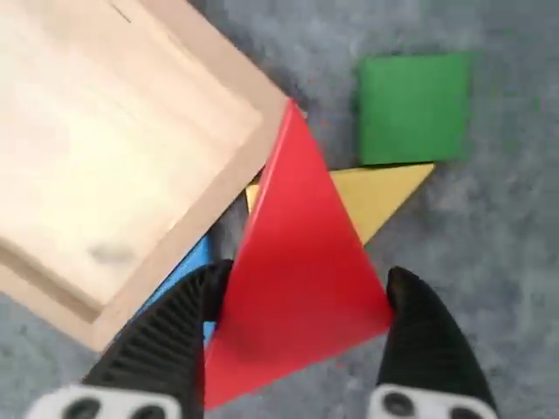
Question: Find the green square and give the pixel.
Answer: (411, 106)

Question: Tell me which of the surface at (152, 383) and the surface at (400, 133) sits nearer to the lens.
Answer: The surface at (152, 383)

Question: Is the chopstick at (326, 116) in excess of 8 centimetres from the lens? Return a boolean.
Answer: Not in the image

